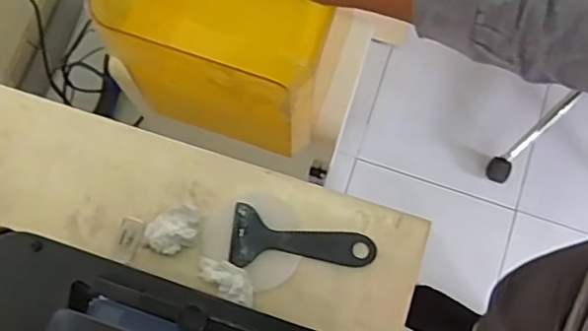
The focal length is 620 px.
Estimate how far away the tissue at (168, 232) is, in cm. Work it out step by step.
Opposite edges: (143, 244), (200, 215)
Actual span ≈ 5.8 cm
Apparent span = √((200 − 143)² + (244 − 215)²) = 64 px
Depth = focal length × actual span ÷ apparent span = 620 × 5.8 ÷ 64 = 56.2 cm
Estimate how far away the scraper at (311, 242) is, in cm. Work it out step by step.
Opposite edges: (233, 223), (373, 261)
Actual span ≈ 13.3 cm
Apparent span = √((373 − 233)² + (261 − 223)²) = 145 px
Depth = focal length × actual span ÷ apparent span = 620 × 13.3 ÷ 145 = 56.9 cm
